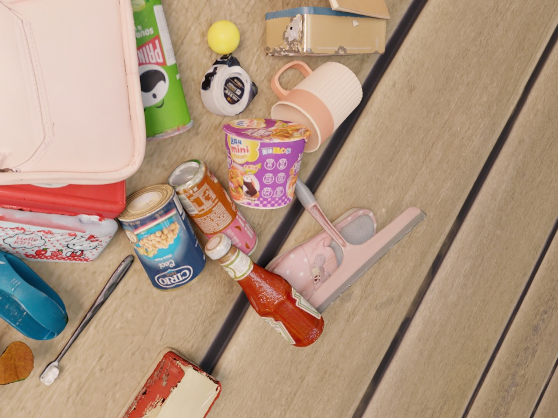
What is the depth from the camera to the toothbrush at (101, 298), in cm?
64.1
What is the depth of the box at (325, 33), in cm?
72.6
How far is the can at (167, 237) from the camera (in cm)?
64.1
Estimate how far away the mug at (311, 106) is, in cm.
74.3
